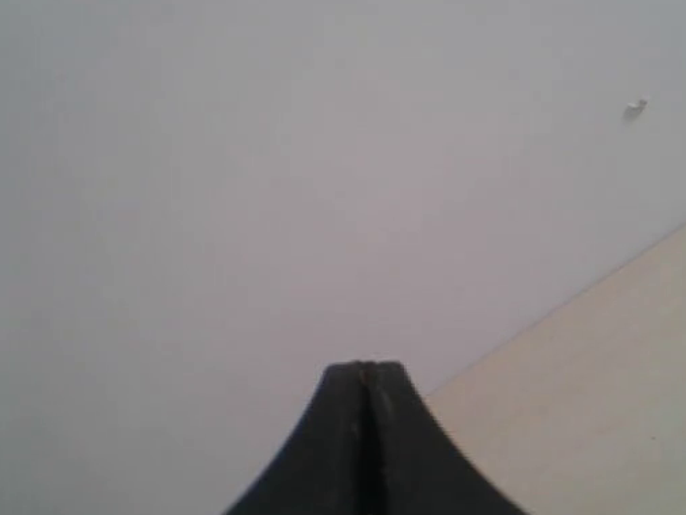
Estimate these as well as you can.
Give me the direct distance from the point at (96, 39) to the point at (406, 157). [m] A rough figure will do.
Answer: about 0.30m
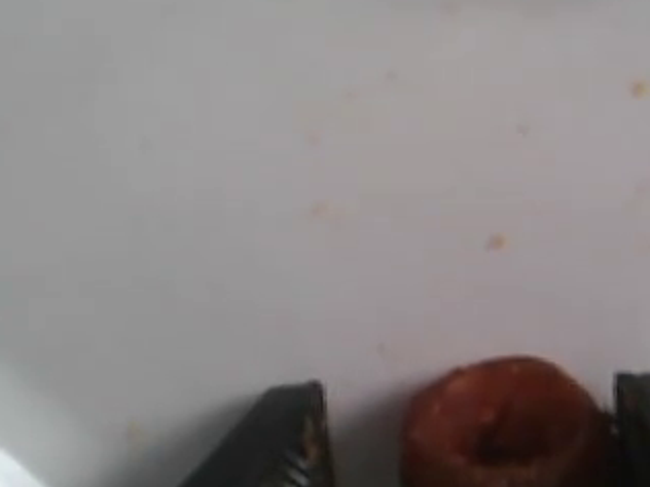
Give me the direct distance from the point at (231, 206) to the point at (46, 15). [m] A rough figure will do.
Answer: about 0.03m
